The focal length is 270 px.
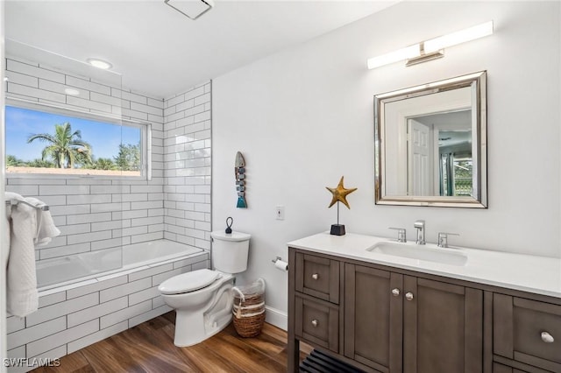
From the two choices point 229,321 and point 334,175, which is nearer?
point 334,175

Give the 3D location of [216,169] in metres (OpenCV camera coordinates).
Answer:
(-0.66, -0.18, 2.80)

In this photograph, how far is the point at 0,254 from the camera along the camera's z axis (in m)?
0.87

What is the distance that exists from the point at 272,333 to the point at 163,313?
1083 mm

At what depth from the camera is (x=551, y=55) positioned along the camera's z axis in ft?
4.23

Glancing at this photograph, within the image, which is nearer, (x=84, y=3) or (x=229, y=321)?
(x=84, y=3)

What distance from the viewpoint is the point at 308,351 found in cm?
196

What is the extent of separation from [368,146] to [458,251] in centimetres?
82

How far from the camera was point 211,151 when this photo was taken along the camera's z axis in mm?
2854

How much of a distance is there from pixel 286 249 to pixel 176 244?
1.65m

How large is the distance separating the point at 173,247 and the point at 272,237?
1.56m

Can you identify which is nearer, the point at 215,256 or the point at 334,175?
the point at 334,175

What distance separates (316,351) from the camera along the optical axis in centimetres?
185

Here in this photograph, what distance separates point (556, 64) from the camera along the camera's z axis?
1.28 metres

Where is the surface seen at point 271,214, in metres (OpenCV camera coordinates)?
(-0.08, 0.24, 2.35)

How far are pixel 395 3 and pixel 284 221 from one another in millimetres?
1712

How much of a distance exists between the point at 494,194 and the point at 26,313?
7.37 ft

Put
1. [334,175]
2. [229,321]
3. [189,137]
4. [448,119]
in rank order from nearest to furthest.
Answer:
[448,119] < [334,175] < [229,321] < [189,137]

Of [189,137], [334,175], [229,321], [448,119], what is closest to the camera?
[448,119]

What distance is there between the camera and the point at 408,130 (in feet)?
5.60

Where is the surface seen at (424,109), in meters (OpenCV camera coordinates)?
(0.88, -0.47, 1.64)

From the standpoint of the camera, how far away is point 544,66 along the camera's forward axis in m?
1.30

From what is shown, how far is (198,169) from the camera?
3.00 m
